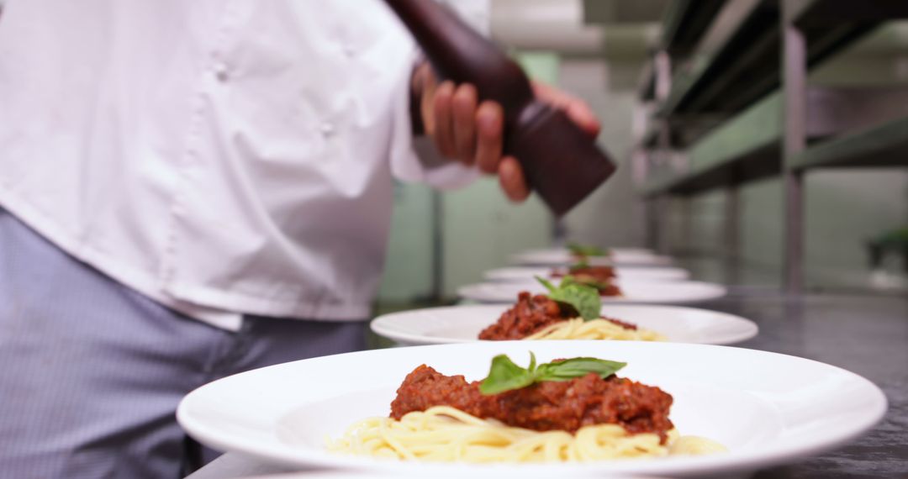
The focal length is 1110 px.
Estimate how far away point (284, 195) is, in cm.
98.6
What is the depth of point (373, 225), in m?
1.093
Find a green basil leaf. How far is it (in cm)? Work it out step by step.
Pixel: (541, 372)
Endpoints: (483, 379), (626, 363)
Size in the image = sqrt((626 - 483)**2 + (379 - 363)**2) = 144 px
Physical size ~ 6.5 cm
Distance = focal length * physical size / size in the image = 1110 * 6.5 / 144 = 50.1 cm
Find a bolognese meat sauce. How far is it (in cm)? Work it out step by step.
Pixel: (543, 402)
Endpoints: (398, 392), (668, 408)
Size in the image = sqrt((668 - 398)**2 + (408 - 392)**2) = 270 px
Physical size ~ 12.4 cm
Distance = focal length * physical size / size in the image = 1110 * 12.4 / 270 = 51.0 cm
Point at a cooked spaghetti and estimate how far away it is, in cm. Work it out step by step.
Pixel: (523, 418)
Endpoints: (329, 440), (719, 445)
Size in the image = sqrt((719 - 329)**2 + (445 - 440)**2) = 390 px
Physical size ~ 18.0 cm
Distance = focal length * physical size / size in the image = 1110 * 18.0 / 390 = 51.2 cm
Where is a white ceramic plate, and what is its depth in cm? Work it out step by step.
Pixel: (638, 316)
Endpoints: (372, 323), (758, 329)
Size in the image = sqrt((758 - 372)**2 + (329 - 323)**2) = 386 px
Physical size ~ 26.4 cm
Distance = focal length * physical size / size in the image = 1110 * 26.4 / 386 = 75.9 cm
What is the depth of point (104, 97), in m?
0.942
